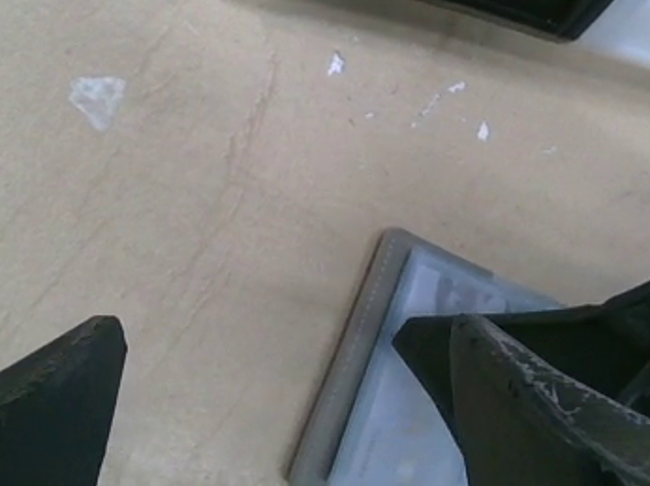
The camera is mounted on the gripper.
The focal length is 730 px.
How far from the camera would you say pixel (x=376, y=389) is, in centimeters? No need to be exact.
around 27 cm
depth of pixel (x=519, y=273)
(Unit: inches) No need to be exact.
around 12 in
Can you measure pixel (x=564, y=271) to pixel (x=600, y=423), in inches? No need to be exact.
around 10 in
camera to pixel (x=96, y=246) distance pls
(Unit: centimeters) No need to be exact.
around 23 cm
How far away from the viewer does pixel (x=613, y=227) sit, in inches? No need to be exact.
around 13 in
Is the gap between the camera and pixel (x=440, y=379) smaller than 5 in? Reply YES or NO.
NO
